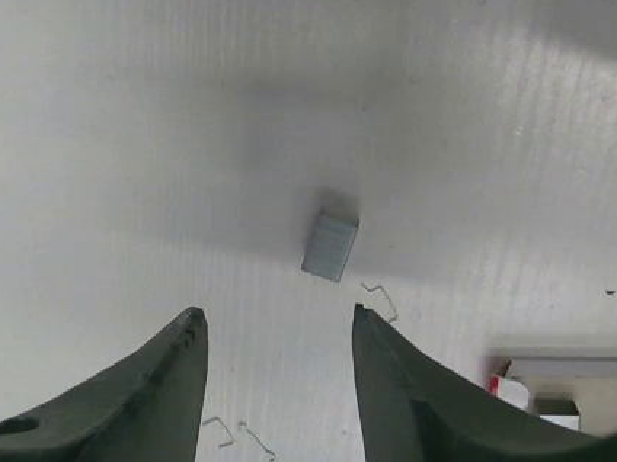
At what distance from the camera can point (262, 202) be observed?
0.178 meters

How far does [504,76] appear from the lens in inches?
6.04

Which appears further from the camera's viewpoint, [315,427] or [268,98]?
[315,427]

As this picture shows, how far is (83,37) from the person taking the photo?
17.0 centimetres

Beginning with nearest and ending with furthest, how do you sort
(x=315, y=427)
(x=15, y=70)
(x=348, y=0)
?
(x=348, y=0), (x=15, y=70), (x=315, y=427)

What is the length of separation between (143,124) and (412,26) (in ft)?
0.278

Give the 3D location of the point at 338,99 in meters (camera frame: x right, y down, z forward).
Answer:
(0.008, -0.037, 0.163)

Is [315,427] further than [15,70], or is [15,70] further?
[315,427]

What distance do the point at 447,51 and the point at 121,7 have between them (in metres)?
0.094

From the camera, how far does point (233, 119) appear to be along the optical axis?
6.72 inches

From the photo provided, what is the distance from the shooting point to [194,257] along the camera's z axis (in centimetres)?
18.9

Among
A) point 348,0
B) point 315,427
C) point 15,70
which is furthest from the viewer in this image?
point 315,427

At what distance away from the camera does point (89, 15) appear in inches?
6.59

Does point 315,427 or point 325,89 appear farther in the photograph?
point 315,427

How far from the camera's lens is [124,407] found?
81 mm

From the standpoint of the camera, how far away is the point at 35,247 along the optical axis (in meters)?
0.200

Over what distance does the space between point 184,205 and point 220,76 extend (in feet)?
0.142

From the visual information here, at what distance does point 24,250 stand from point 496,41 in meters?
0.170

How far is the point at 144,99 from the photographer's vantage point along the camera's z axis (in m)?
0.173

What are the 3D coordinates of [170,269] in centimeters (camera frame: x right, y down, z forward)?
(-4.7, 1.3, 19.3)

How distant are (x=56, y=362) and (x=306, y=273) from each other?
0.111 metres

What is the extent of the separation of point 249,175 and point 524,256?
3.38 inches

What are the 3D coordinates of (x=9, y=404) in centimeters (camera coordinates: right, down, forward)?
(-12.7, 7.4, 23.1)
